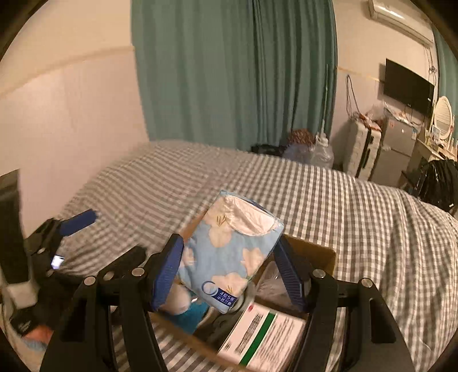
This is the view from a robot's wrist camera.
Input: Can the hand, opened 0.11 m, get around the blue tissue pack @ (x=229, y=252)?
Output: yes
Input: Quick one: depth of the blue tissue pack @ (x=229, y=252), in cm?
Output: about 10.8 cm
